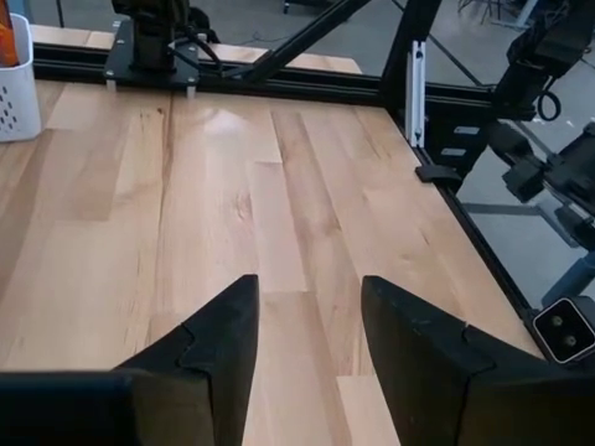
How long would a straight line from the surface at (316, 170) to the surface at (50, 40) be? A rough figure will do. Reply in plain English.
Close to 464mm.
I'd like to know how much farther the surface at (50, 40) is than the surface at (91, 129) from where the camera is. A rough figure will do. Reply in plain English.
Roughly 127mm farther from the camera.
Let me know the depth of the surface at (232, 421). A rough figure will do. Reply in plain English.
74mm, roughly.
How far is the surface at (171, 305) located from the surface at (232, 421)? A rough figure will do. Reply in plain English.
It's about 264mm.
